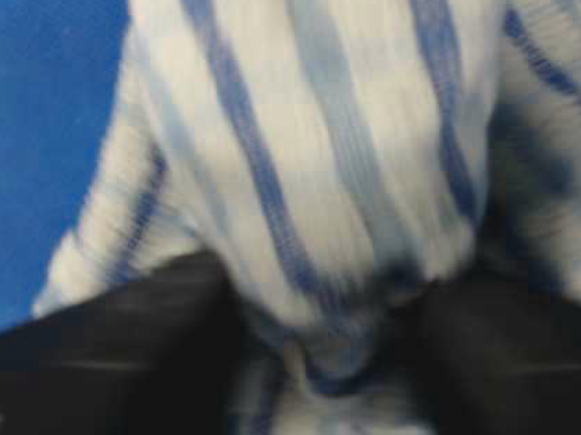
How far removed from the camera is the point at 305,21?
109mm

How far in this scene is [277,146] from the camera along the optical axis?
4.48 inches

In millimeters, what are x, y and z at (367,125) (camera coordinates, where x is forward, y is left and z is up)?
(111, -10, 11)

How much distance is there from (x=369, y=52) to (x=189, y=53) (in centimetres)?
2.2

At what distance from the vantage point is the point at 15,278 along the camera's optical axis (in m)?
0.165

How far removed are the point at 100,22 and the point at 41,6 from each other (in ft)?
0.036

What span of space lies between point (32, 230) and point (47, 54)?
1.24 inches

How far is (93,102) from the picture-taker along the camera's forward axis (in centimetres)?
16.2

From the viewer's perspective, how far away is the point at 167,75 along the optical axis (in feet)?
0.378

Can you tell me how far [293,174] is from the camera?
115 millimetres

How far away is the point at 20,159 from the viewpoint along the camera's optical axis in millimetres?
163

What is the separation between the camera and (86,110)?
162mm

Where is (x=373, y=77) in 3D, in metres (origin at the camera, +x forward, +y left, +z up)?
(0.110, -0.010, 0.017)

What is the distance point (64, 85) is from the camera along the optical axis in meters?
0.162

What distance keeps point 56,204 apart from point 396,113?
7.7cm

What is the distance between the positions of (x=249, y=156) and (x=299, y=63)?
0.045 feet

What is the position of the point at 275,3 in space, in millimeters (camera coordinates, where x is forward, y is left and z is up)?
(109, 2, 26)
